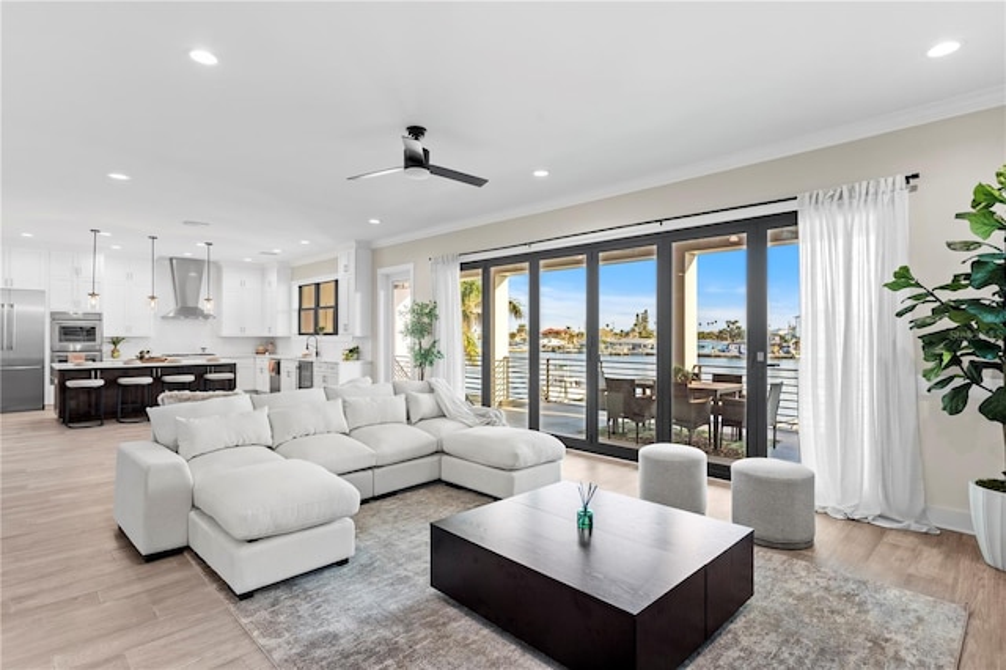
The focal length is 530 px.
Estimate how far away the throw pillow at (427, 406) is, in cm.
507.0
